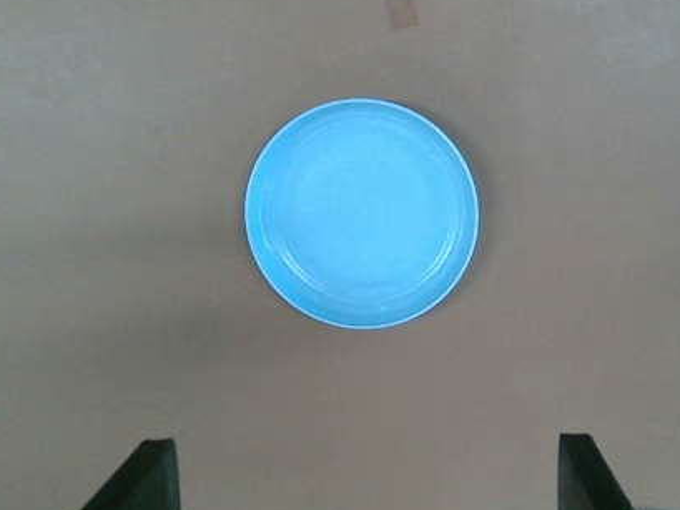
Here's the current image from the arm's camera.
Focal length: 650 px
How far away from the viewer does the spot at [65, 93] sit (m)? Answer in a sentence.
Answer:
It's roughly 0.577 m from the lens.
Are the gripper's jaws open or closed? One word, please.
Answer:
Open
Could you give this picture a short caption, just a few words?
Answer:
Blue plate on a brownish surface
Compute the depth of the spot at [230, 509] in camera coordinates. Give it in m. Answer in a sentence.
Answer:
The depth is 0.655 m.
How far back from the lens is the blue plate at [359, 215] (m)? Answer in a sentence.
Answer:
The blue plate at [359, 215] sits about 0.564 m away.
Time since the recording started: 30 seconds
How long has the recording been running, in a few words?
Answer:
30 seconds
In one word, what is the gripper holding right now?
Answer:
Nothing
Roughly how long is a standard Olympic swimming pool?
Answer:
A standard Olympic swimming pool is 50 metres long.
